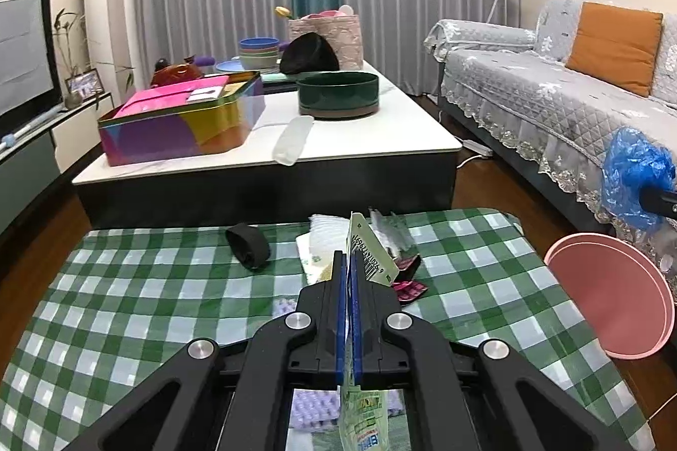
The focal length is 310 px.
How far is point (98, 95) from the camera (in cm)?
130.1
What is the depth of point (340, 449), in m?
0.170
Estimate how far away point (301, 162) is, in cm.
37.8
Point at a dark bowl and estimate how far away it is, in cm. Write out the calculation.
Position in the image: (330, 95)
Endpoints: (298, 96), (378, 93)
Size in the image = √((378 - 298)² + (96 - 93)²) = 80 px
Actual size ≈ 13.3 cm
Distance from the camera = focal length × actual size / size in the image = 310 × 13.3 / 80 = 51.5 cm
